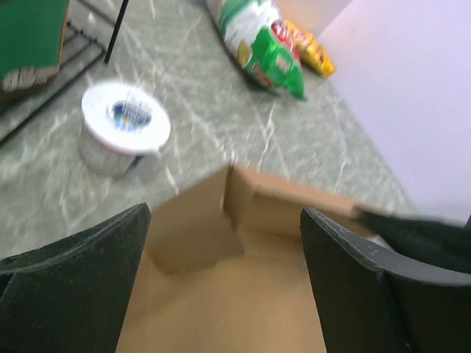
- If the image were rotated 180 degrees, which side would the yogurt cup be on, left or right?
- right
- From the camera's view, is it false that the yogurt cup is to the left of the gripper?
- no
